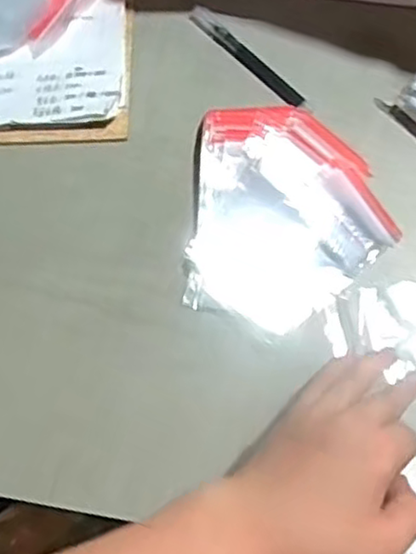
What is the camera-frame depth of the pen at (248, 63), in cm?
56.6
